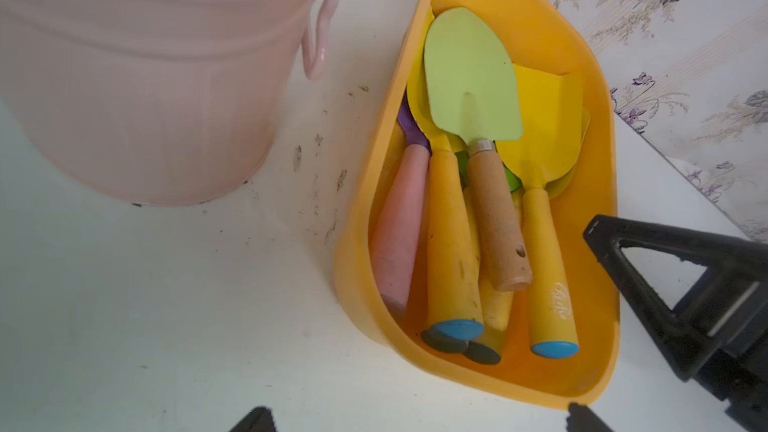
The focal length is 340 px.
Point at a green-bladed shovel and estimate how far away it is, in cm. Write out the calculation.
Position in the image: (468, 86)
Edge pixels: (461, 7), (499, 290)
Apparent size = √((499 - 461)² + (290 - 7)²) = 286 px
Physical size ≈ 18.8 cm
Distance = focal length × physical size / apparent size = 340 × 18.8 / 286 = 22.3 cm
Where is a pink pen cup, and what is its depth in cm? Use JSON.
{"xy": [135, 91], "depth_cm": 8.2}
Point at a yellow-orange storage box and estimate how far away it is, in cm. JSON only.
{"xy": [353, 259], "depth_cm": 12.1}
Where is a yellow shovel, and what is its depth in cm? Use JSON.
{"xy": [545, 269], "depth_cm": 19.8}
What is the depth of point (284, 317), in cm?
16.2
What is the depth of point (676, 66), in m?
0.40
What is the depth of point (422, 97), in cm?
21.8
